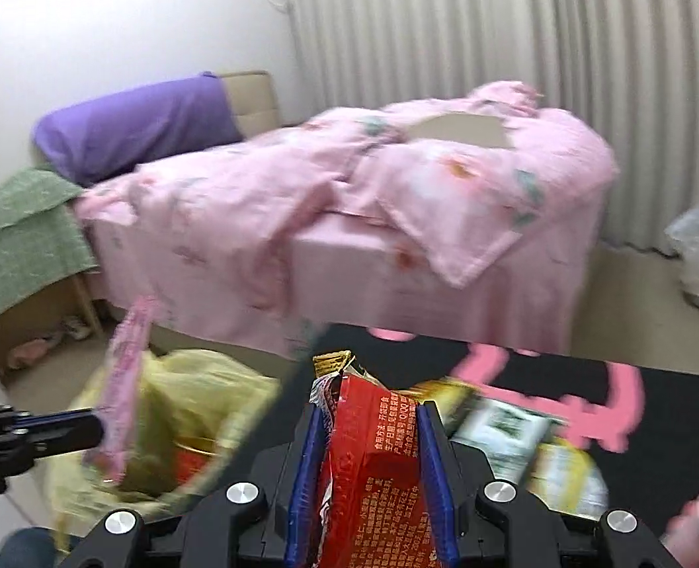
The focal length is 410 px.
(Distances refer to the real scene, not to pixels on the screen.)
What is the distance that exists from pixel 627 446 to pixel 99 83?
8.048 feet

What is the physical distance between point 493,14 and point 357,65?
96.3cm

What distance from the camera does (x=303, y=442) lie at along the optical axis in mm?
95

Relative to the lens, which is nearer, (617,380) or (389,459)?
(389,459)

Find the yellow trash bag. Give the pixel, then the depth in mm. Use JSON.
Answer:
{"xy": [182, 432], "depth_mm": 448}

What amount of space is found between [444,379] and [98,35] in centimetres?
239.3

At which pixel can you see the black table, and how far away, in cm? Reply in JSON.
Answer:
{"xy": [665, 412], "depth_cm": 31.7}

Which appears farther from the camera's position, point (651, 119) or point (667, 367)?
point (651, 119)

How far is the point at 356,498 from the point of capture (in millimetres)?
98

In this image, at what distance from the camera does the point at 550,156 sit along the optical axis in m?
0.608

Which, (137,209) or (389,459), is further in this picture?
(137,209)

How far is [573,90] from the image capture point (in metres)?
1.691

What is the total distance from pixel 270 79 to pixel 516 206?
2.518 m

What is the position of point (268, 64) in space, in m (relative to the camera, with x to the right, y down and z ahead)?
(-0.576, -1.538, 2.528)

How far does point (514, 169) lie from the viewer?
519 millimetres

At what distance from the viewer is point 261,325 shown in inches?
33.28

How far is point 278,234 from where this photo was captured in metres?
0.676

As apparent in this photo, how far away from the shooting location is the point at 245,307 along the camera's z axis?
0.857m

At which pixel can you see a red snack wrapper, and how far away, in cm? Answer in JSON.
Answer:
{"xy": [374, 498], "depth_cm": 9.9}

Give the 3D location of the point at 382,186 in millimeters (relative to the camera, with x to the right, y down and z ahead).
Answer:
(48, -144, 590)
